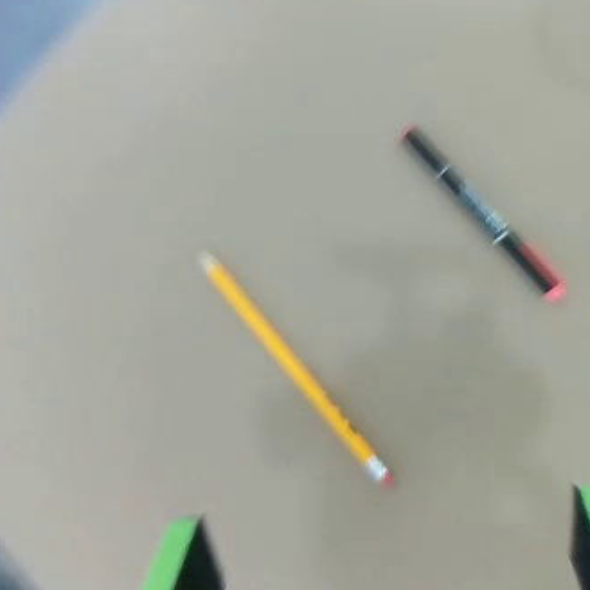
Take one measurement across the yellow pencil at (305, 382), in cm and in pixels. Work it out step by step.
Physical size: about 18.5 cm
Endpoints: (201, 255), (389, 484)
Apparent size = sqrt((389 - 201)^2 + (484 - 255)^2) = 296 px
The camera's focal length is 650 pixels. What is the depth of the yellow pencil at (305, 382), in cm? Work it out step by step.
Depth = focal length * physical size / apparent size = 650 * 18.5 / 296 = 40.6 cm
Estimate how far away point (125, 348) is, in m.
0.410
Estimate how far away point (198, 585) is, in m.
0.128
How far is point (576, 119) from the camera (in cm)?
37.7
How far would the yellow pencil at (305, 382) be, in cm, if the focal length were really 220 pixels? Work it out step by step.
Depth = focal length * physical size / apparent size = 220 * 18.5 / 296 = 13.8 cm
